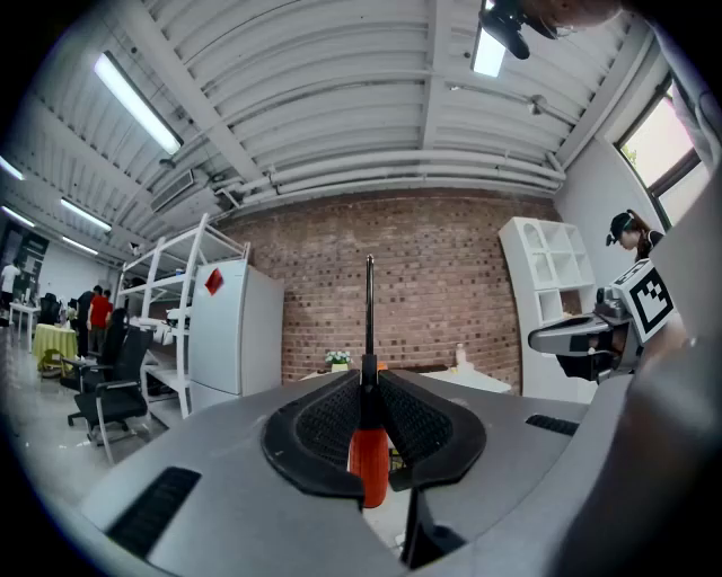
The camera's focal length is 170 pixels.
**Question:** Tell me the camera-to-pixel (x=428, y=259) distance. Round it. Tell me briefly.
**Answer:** The depth of pixel (x=428, y=259) is 1.5 m.

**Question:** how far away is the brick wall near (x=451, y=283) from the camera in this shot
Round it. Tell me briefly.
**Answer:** The distance between the lens and the brick wall near (x=451, y=283) is 1.4 m.

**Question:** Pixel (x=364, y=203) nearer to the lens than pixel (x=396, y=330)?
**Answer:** No.

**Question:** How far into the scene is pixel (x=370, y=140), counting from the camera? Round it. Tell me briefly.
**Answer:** Along the camera's viewing axis, pixel (x=370, y=140) is 1.5 m out.

